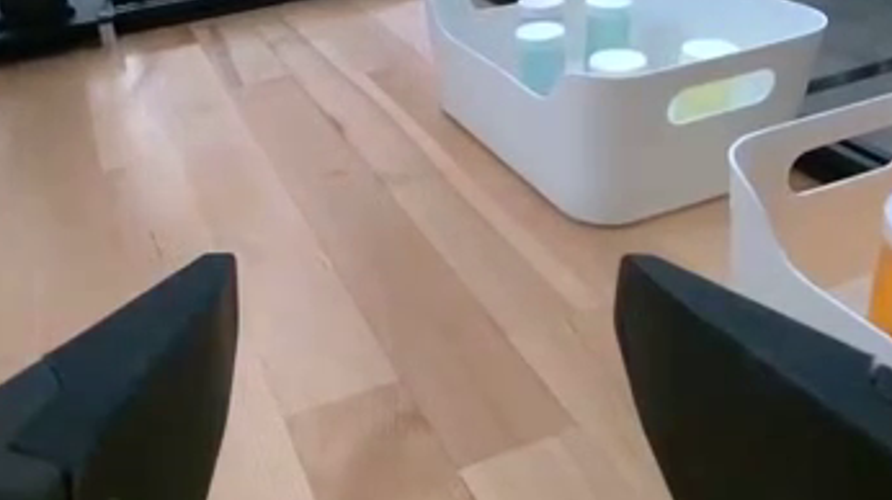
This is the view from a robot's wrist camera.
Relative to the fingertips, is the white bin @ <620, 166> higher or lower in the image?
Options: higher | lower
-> higher
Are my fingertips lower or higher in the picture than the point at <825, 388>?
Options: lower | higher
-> higher
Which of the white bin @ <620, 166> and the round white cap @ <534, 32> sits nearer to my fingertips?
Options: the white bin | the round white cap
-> the white bin
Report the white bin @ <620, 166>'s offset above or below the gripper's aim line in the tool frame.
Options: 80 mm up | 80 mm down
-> 80 mm down
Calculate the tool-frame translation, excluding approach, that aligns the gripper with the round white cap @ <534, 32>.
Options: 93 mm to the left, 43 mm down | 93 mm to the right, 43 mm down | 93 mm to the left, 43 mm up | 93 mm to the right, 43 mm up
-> 93 mm to the right, 43 mm down
